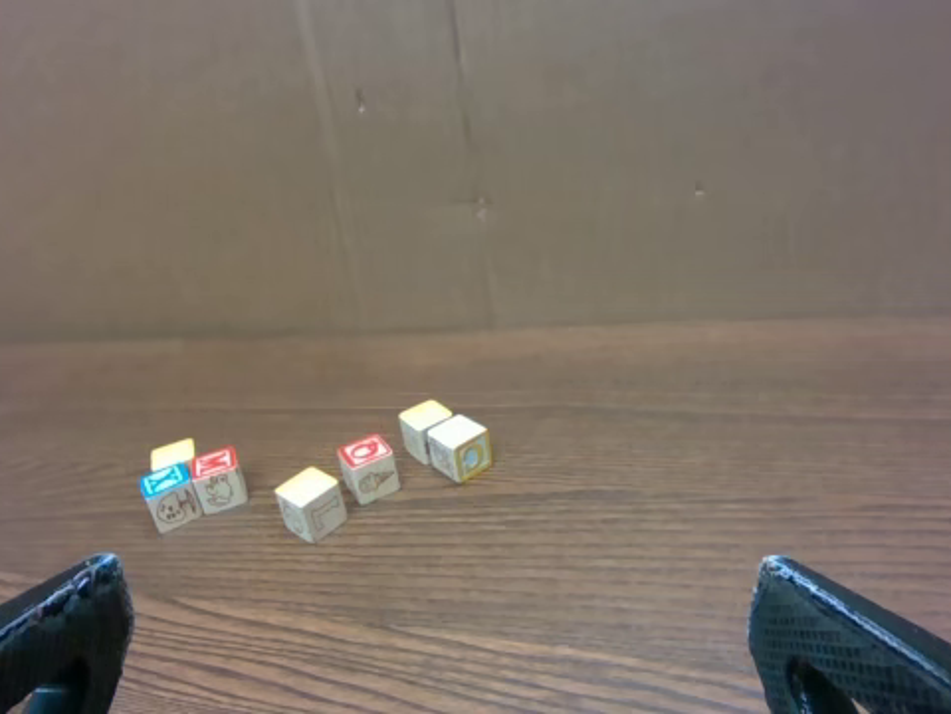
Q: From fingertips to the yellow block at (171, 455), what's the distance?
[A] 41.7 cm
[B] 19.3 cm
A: A
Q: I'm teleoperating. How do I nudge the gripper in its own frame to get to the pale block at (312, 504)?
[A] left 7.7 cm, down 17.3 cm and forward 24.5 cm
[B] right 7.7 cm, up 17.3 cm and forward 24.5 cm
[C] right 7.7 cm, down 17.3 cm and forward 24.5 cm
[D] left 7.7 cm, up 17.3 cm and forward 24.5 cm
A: A
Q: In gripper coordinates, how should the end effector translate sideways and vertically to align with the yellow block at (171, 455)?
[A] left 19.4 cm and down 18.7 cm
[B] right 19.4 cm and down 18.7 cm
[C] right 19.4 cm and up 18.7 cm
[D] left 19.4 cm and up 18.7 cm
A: A
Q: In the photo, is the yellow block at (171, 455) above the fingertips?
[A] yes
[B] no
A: A
